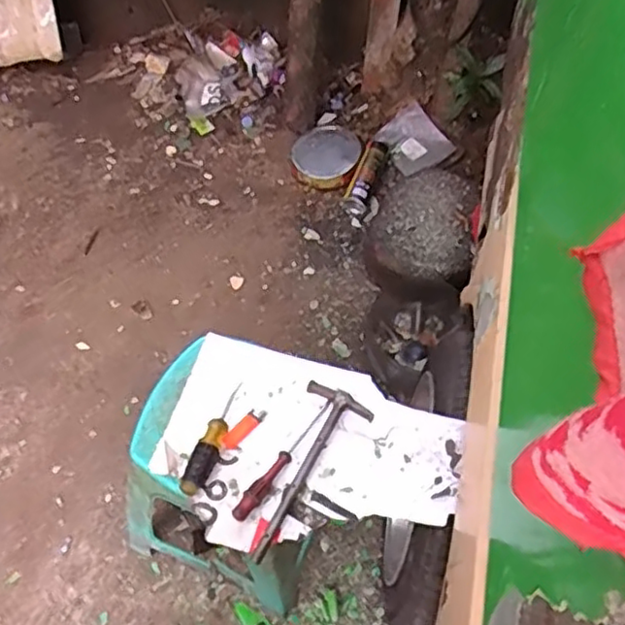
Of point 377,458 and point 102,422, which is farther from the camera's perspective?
point 102,422

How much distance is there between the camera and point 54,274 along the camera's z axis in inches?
62.87

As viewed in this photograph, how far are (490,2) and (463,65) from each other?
0.484 feet

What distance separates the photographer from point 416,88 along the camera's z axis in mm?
1769

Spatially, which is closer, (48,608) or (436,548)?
(436,548)

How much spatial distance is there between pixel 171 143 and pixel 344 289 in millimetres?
659

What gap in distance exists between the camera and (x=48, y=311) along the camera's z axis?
5.089 feet

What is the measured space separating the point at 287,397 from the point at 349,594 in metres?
0.52

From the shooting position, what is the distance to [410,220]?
152.5 cm

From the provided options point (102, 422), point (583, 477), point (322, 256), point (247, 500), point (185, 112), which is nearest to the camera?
point (583, 477)

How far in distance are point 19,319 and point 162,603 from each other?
2.383 ft

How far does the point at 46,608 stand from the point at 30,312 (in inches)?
25.75

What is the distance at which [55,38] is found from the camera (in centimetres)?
182.6

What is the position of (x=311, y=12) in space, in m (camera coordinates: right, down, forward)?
(-0.004, -0.740, 1.630)

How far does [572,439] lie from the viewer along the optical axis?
1.109 feet

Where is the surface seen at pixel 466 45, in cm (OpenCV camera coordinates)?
(37.5, -65.2, 161.4)

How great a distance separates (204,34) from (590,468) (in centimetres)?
192.3

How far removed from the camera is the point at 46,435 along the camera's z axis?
1.39m

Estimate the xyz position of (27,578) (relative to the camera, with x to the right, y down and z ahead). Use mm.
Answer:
(-537, 502, 1248)

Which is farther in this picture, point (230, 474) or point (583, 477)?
point (230, 474)

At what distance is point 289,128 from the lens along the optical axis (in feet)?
5.92

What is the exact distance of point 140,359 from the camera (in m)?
1.50

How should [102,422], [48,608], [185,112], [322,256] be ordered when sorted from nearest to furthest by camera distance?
[48,608]
[102,422]
[322,256]
[185,112]
